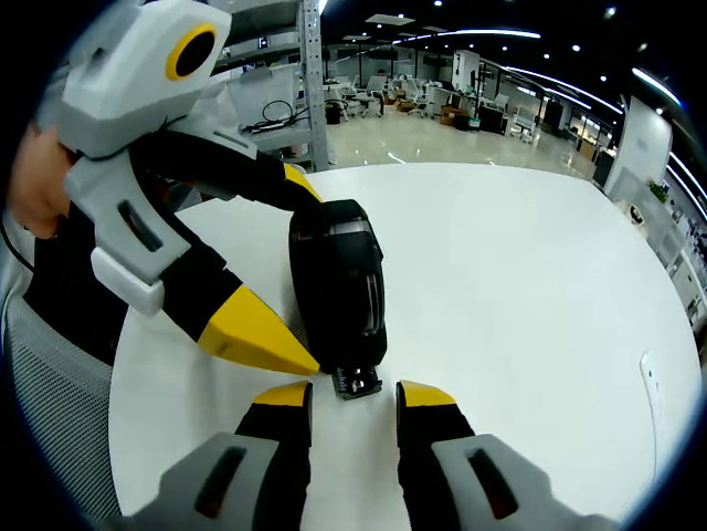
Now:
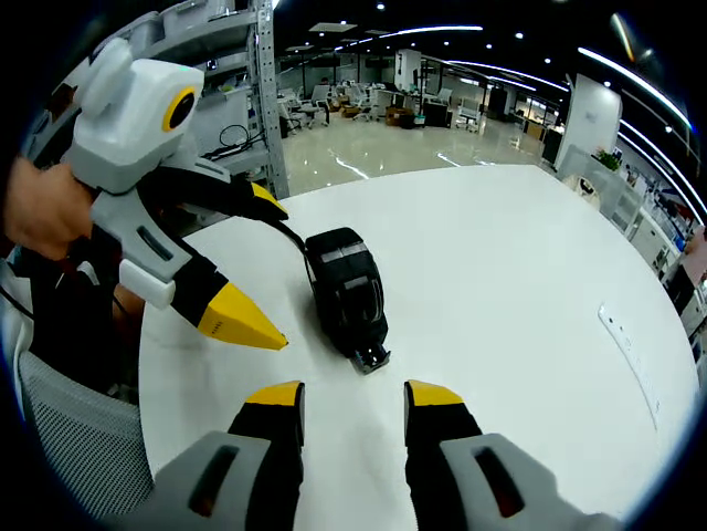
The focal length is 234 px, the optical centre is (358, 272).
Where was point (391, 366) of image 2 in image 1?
[382, 395]
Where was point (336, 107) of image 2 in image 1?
[391, 100]
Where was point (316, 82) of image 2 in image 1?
[373, 73]
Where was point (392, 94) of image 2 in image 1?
[449, 93]
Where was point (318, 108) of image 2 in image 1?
[373, 99]
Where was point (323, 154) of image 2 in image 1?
[374, 145]
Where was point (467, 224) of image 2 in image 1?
[515, 228]
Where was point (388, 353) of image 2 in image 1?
[380, 381]
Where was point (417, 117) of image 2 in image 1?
[471, 120]
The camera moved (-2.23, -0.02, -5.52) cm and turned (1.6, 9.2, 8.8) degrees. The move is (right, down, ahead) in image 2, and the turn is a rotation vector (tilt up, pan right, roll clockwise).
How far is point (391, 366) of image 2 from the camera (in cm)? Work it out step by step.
In image 1: (382, 395)
Lens distortion: too large to triangulate
Depth by eye ≈ 18.8 cm
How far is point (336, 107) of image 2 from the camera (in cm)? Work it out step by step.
In image 1: (391, 100)
Lens distortion: too large to triangulate
Depth by eye ≈ 433.3 cm
